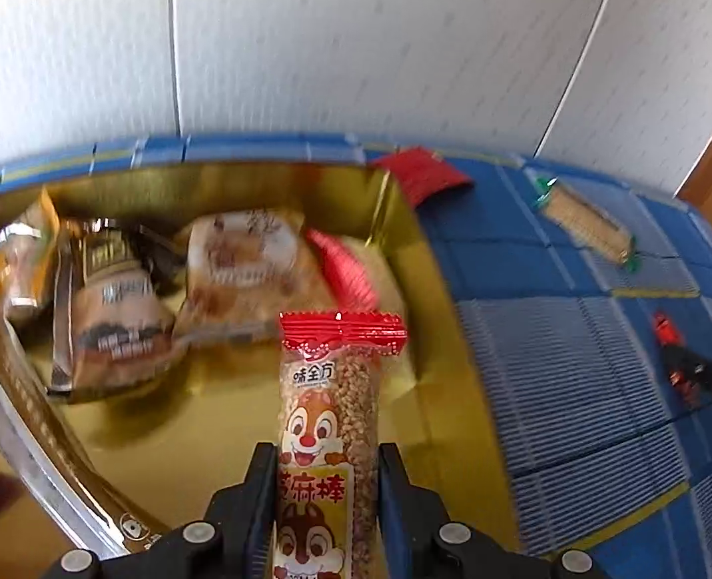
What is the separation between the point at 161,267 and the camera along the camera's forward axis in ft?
0.653

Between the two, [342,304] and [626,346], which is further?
[626,346]

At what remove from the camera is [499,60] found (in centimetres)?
34.0

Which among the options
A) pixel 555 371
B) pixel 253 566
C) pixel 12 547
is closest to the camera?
pixel 253 566

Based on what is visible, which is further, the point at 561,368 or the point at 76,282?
the point at 561,368

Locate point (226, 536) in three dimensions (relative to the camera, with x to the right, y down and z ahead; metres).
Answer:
(-0.026, 0.050, 0.070)

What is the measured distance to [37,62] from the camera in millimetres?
235

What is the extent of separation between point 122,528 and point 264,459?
0.246ft

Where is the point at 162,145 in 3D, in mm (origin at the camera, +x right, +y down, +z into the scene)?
(-155, -124, 300)

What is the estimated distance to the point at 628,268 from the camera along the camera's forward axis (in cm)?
30.4

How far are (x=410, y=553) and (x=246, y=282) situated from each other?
14.8 centimetres

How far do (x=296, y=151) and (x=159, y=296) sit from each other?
0.578 feet

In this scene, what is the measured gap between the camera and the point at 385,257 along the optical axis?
0.236 m

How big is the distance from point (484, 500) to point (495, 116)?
1.247 ft

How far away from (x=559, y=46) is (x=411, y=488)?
0.430 meters

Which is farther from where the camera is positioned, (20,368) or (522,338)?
(522,338)

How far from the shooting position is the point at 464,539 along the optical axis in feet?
0.231

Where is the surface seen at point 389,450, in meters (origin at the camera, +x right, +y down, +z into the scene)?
(0.010, 0.044, 0.107)

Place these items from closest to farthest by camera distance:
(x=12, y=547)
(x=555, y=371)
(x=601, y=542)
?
1. (x=12, y=547)
2. (x=601, y=542)
3. (x=555, y=371)

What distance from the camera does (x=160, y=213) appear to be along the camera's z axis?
0.224m

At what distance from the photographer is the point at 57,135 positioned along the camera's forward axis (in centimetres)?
29.4

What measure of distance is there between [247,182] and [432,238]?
0.124 meters

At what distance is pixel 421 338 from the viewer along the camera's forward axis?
19.6 centimetres
